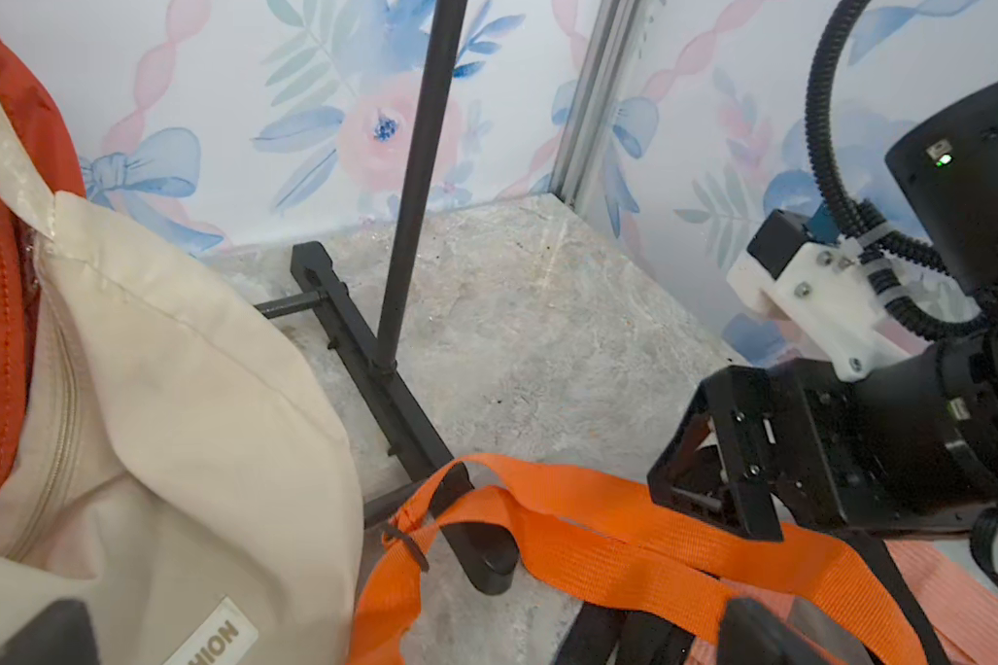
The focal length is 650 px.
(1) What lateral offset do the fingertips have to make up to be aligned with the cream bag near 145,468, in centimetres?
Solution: left by 12.8
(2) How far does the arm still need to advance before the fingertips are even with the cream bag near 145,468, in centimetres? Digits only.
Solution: 17.9
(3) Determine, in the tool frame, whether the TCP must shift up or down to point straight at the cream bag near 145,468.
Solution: down
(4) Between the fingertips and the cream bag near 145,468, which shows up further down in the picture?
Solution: the fingertips
